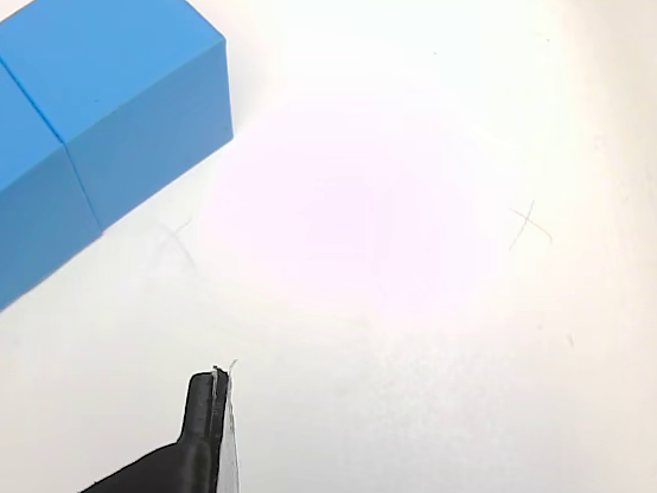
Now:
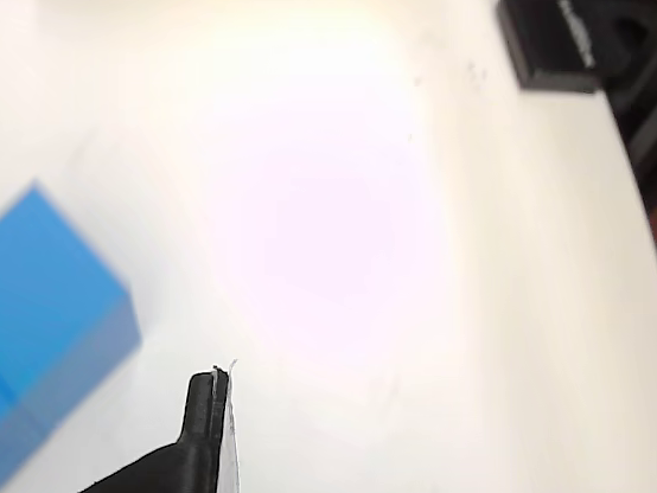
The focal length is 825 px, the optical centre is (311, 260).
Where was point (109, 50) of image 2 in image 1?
out of view
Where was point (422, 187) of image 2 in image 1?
[544, 29]
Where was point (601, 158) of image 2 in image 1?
out of view
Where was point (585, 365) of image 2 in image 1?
out of view
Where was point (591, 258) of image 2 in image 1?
out of view
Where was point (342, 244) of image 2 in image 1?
[456, 74]
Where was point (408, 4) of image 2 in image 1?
out of view
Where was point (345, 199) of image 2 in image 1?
[460, 31]
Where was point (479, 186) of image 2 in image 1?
[604, 35]
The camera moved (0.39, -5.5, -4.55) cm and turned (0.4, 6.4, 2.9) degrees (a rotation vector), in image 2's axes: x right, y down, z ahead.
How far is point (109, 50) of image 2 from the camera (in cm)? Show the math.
Same point in image 1: out of view, so can't triangulate
Estimated depth ≈ 33.1 cm
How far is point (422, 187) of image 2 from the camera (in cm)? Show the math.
Same point in image 1: (544, 29)
Lens distortion: too large to triangulate
Estimated depth ≈ 32.4 cm
